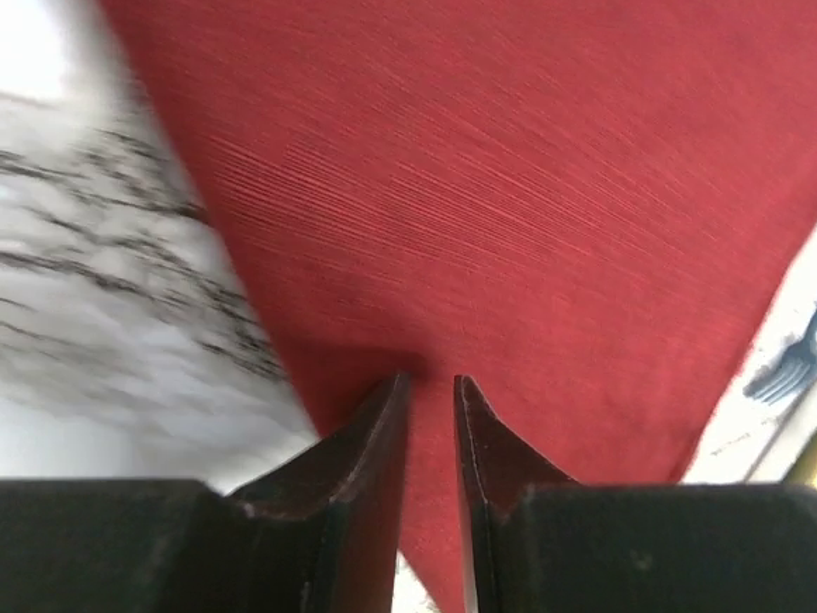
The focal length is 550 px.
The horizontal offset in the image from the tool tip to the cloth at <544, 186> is 1.2 inches right.
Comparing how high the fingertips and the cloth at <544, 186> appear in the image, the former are lower.
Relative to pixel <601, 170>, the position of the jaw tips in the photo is lower.
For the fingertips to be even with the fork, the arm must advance 4.8 inches.
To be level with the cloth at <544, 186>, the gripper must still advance 1.7 inches.
